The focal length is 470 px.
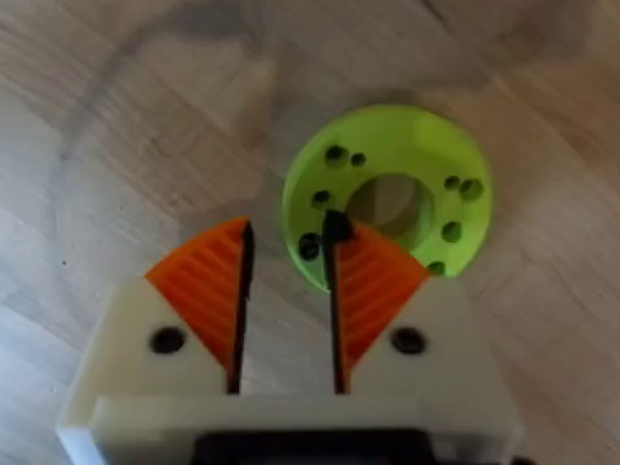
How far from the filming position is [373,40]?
0.192 m

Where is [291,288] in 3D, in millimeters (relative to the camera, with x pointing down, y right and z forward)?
(27, -9, 230)

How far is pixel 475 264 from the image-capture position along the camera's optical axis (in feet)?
0.761

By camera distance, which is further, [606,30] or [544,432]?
[544,432]

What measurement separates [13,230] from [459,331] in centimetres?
19.6

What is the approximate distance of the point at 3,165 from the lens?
7.83 inches

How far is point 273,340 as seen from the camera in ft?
0.788

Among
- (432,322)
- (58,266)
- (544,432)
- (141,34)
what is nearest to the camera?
(432,322)

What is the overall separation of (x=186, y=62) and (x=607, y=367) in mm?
258

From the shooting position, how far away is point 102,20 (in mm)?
181

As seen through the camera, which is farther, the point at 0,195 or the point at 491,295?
the point at 491,295

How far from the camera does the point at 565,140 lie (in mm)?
212

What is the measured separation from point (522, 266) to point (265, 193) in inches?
5.03

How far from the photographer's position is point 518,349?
25.2 centimetres

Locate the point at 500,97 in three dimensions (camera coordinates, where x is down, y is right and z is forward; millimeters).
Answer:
(-57, 79, 204)

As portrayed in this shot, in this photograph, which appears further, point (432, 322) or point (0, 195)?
point (0, 195)

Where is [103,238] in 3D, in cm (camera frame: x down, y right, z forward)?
(0.3, -9.6, 21.4)

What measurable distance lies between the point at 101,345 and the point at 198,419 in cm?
4.7

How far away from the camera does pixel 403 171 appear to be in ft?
0.635

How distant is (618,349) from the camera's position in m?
0.255

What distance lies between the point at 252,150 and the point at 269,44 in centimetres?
4.4

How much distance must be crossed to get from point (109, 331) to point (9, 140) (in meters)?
0.111

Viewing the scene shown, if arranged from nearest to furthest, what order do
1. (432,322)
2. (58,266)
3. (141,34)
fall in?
(432,322)
(141,34)
(58,266)
